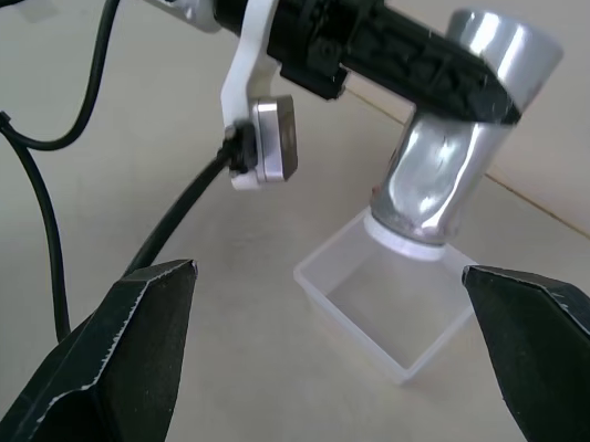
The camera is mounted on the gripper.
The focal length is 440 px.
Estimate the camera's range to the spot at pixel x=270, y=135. 183 mm
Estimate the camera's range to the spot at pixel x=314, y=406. 244 mm
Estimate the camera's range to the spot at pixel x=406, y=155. 200 mm
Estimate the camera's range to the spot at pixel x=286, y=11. 170 mm
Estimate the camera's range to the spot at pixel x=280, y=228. 320 mm
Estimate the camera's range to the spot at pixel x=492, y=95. 176 mm
